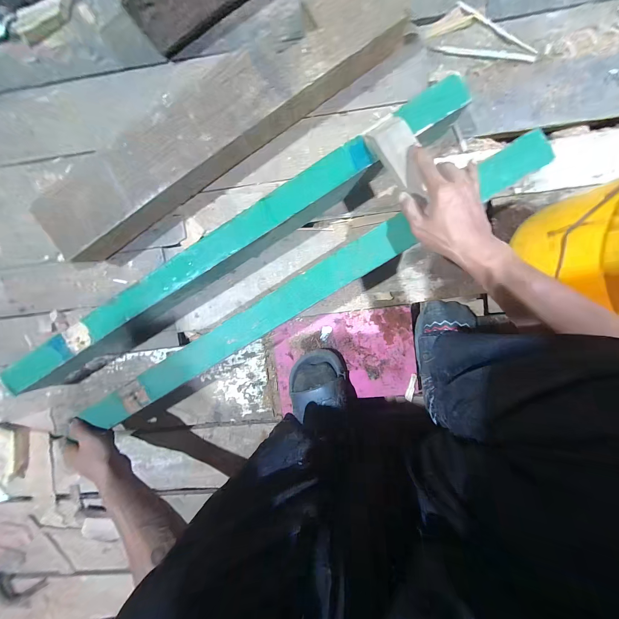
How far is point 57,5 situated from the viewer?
0.485 m

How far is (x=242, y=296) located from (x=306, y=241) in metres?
0.172

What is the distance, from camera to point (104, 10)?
504 mm

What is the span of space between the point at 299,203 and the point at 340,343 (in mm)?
283

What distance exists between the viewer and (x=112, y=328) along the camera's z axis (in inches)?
18.24

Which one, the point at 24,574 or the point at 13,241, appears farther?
the point at 24,574

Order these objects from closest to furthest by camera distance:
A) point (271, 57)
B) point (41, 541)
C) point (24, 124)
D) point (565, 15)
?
point (271, 57)
point (565, 15)
point (24, 124)
point (41, 541)

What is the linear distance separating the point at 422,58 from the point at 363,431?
0.700 meters

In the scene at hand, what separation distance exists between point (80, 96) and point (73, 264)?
0.322 m

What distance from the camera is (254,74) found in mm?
414

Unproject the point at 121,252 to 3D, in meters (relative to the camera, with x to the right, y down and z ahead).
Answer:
(-0.393, -0.120, 0.544)

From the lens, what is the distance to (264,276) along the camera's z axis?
535mm

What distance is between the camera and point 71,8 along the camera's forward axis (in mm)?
490

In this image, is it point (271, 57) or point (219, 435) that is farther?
point (219, 435)

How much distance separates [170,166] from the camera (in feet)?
1.428

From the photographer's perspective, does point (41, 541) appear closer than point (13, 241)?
No

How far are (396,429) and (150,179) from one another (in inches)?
25.30

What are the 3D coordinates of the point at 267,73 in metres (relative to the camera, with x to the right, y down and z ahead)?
(-0.066, -0.373, 0.411)

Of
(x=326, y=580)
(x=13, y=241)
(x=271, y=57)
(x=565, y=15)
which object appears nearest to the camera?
(x=326, y=580)

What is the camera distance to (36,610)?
2.174 feet

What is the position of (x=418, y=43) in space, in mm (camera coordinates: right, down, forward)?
(195, -474, 463)

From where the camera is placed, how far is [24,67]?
19.49 inches

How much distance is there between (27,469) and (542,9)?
1.433 m
